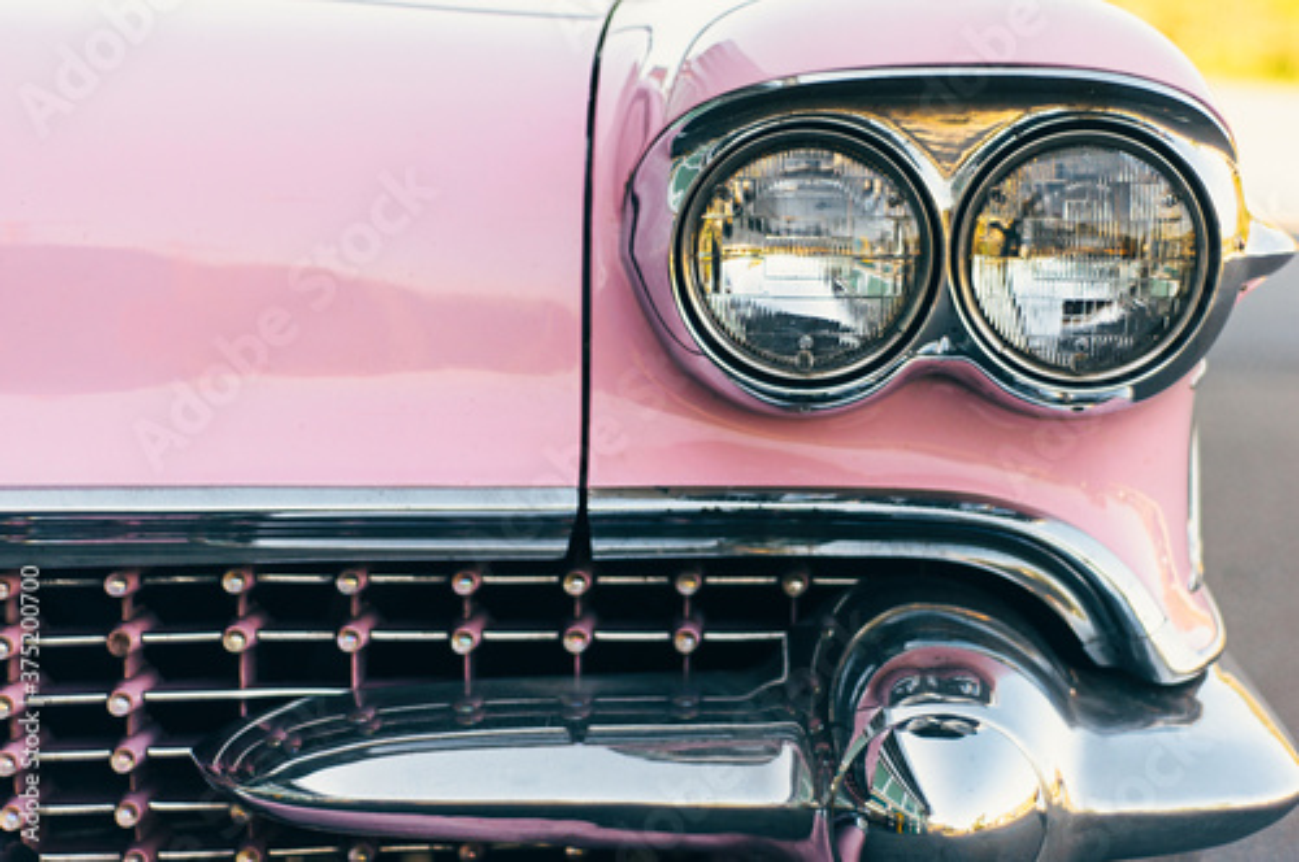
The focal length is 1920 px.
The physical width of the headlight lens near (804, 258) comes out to 14.5 cm.
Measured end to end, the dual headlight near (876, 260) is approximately 29.6 cm.
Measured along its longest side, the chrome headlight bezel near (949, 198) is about 36.6 cm.
